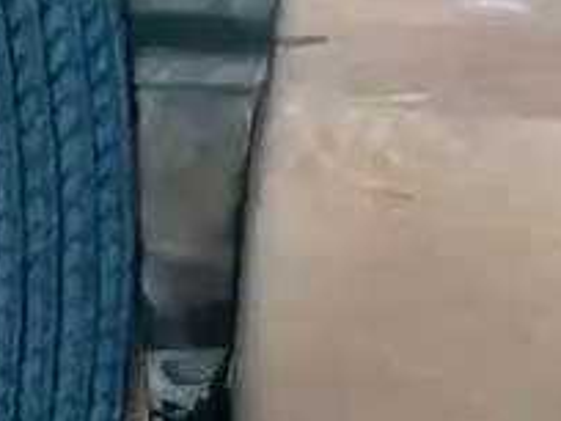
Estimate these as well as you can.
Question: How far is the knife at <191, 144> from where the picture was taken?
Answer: About 9.6 cm

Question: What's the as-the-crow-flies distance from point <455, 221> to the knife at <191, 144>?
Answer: About 2.8 cm

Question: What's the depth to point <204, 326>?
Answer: About 9.7 cm

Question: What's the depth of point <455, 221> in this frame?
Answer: About 9.2 cm

